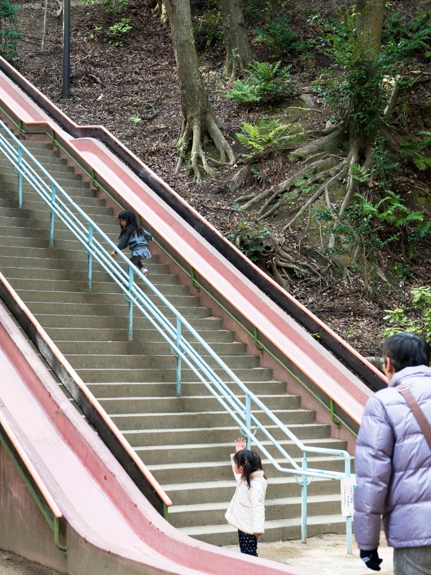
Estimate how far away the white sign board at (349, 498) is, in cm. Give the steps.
Opposite edges: (348, 477), (348, 516)
Physical span ~ 30.2 cm
Span in the image = 516 - 477 = 39 px
Focal length ~ 720 px
Distance from the camera = focal length * physical span / span in the image = 720 * 30.2 / 39 = 557.5 cm
